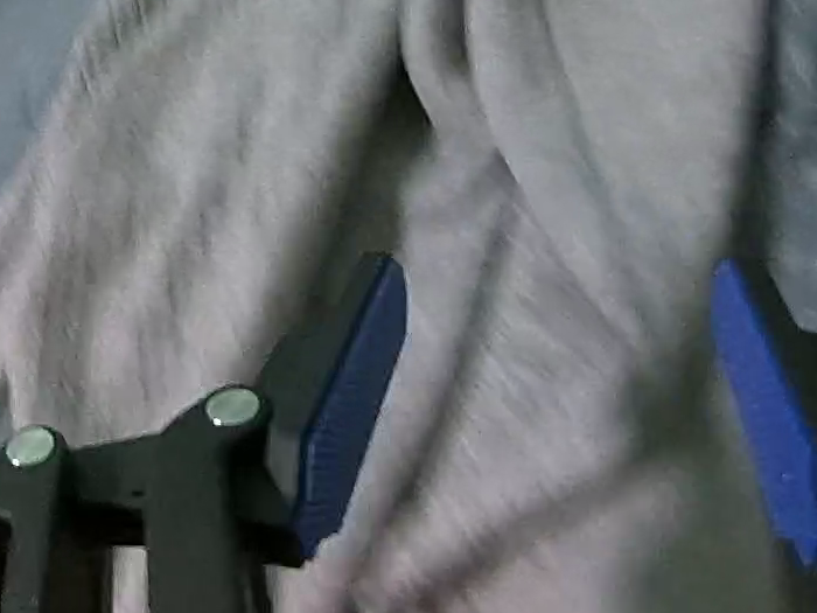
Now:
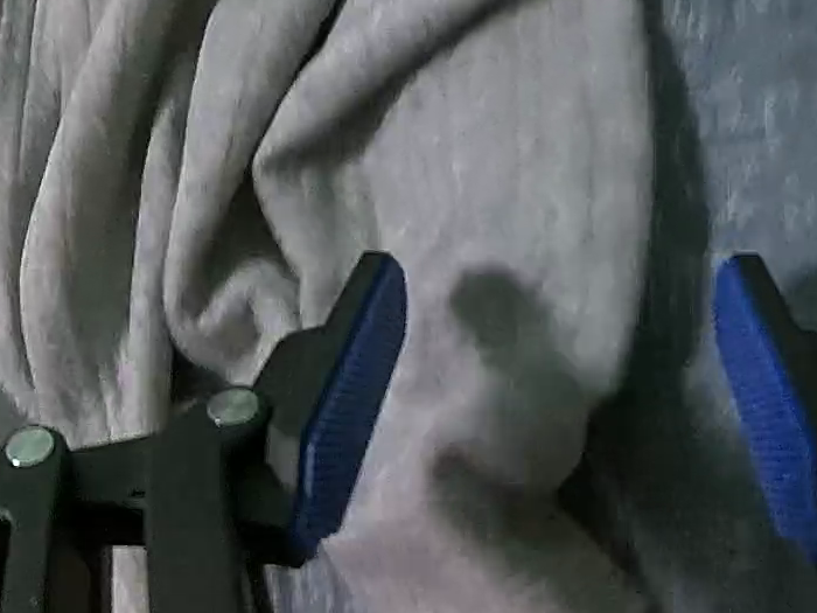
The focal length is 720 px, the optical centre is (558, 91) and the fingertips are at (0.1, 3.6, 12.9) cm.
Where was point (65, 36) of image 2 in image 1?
[122, 384]
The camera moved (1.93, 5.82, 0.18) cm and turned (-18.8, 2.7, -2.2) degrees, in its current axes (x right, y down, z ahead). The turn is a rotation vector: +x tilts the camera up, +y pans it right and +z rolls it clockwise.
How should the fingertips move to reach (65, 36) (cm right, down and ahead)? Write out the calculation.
Same point in image 1: (122, 384)
Lens distortion: too large to triangulate
Depth by eye ~ 25.5 cm
Right of the camera ~ -21.1 cm
Down from the camera ~ -2.4 cm
From the fingertips = (right, down, depth) - fingertips = (-21.1, -2.4, 25.5) - (0.1, 3.6, 12.9) = (-21.2, -6.0, 12.6) cm
Is that point where the fingertips would close? no
